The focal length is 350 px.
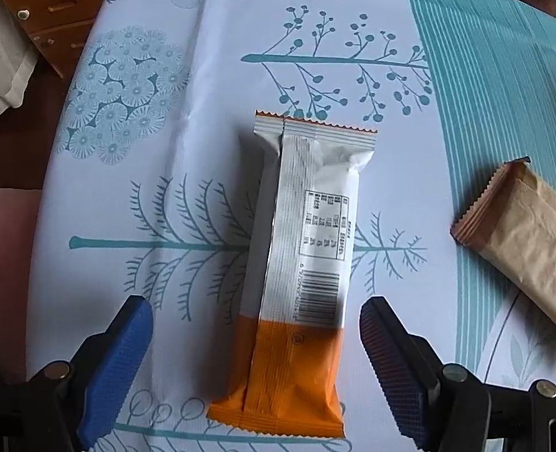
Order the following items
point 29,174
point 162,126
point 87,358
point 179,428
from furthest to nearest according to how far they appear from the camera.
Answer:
point 29,174 → point 162,126 → point 179,428 → point 87,358

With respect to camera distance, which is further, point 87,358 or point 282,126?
point 282,126

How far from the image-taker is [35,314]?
13.2 cm

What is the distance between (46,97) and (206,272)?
108.2cm

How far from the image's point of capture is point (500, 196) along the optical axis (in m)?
0.147

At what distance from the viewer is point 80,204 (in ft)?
0.473

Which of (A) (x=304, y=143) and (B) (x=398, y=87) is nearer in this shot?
(A) (x=304, y=143)

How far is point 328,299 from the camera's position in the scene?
4.84 inches

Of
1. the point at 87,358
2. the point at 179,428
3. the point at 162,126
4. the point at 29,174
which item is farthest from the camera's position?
the point at 29,174

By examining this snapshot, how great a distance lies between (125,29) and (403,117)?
16.6 centimetres

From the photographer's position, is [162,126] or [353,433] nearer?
[353,433]

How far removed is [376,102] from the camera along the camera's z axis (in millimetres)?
164

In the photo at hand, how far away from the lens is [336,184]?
0.432 ft

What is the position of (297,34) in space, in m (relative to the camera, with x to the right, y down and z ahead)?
(0.013, -0.106, 0.171)

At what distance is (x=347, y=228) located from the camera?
13.0cm

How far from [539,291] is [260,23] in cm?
20.5

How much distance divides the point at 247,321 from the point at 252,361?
15 millimetres

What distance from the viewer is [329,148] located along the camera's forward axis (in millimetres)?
139

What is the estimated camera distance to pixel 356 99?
164 mm

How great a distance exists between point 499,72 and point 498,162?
70 millimetres

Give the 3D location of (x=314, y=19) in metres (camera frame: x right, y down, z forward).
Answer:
(0.023, -0.119, 0.175)

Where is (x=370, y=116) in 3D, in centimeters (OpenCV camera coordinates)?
(4.7, -5.4, 16.2)

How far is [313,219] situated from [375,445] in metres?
0.106
